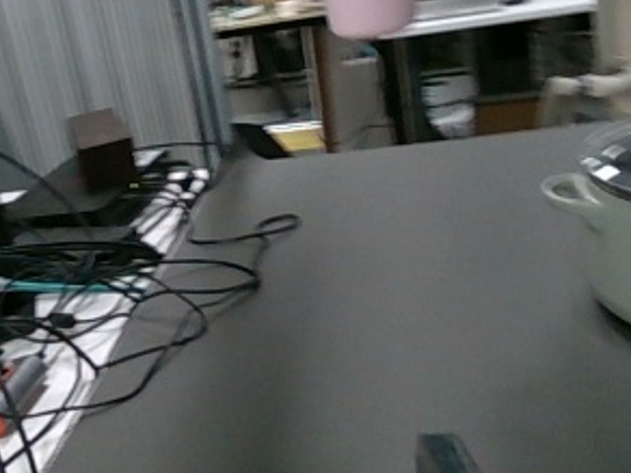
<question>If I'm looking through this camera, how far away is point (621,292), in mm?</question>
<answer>749</answer>
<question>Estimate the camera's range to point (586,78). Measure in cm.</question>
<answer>214.2</answer>
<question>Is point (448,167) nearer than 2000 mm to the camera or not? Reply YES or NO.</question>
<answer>YES</answer>
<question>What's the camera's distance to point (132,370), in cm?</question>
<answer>82.2</answer>
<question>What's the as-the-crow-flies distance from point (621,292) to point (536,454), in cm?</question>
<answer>18.3</answer>
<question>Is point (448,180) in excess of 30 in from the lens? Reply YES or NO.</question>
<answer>YES</answer>
